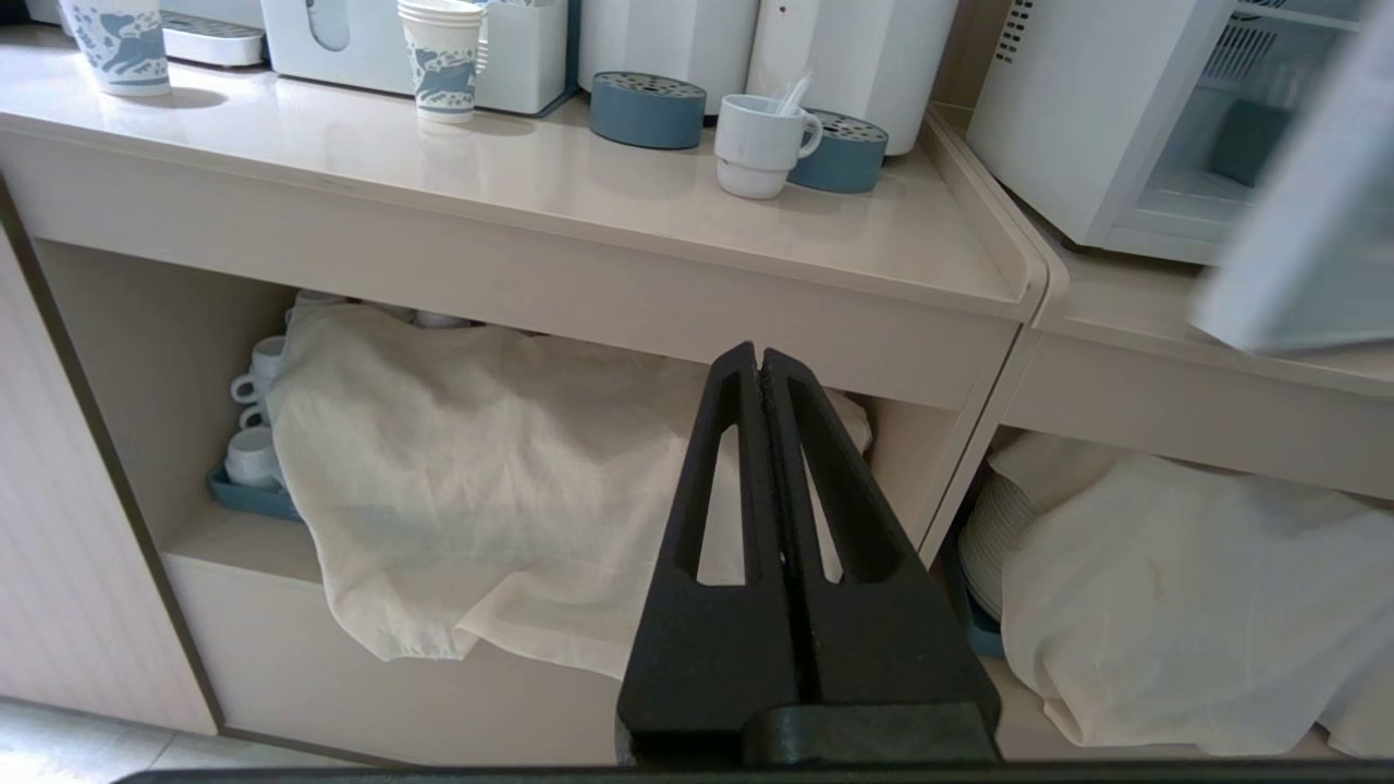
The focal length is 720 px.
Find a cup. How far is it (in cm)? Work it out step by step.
Pixel: (762, 145)
Edges: (716, 139), (805, 157)
Span in pixels = √((805 - 716)² + (157 - 139)²) = 91 px
Actual span ≈ 7.9 cm
Depth = focal length · actual span / span in pixels = 720 · 7.9 / 91 = 62.5 cm
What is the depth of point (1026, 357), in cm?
54.9
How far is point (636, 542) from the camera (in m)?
0.799
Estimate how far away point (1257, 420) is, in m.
0.552
